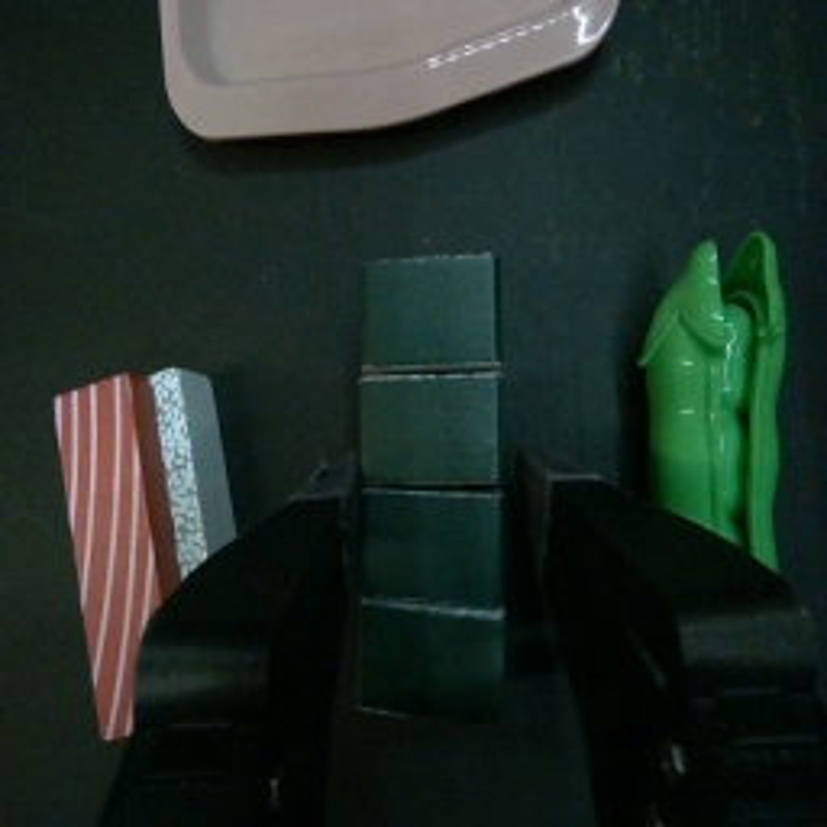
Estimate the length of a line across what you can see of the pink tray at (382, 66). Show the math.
Physical size ~ 12.4 cm
Edge pixels: (166, 71), (547, 71)
Size in the image = 547 - 166 = 381 px
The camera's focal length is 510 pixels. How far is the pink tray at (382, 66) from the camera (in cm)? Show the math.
Distance = focal length * physical size / size in the image = 510 * 12.4 / 381 = 16.6 cm
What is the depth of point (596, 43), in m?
0.151
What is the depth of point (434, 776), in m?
0.153
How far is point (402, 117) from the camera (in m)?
0.158
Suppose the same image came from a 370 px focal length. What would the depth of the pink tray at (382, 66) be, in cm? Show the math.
Distance = focal length * physical size / size in the image = 370 * 12.4 / 381 = 12.0 cm
